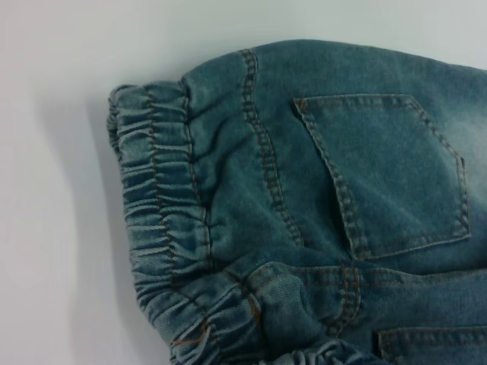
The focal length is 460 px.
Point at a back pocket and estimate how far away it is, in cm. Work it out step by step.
Pixel: (398, 174)
Edge pixels: (365, 94), (422, 247)
Apparent size = sqrt((422 - 365)**2 + (247 - 94)**2) = 163 px
Real size ~ 11.4 cm
Depth = focal length * real size / apparent size = 460 * 11.4 / 163 = 32.2 cm
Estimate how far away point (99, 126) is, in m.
0.254
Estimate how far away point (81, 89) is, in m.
0.258
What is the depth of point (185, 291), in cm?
22.4
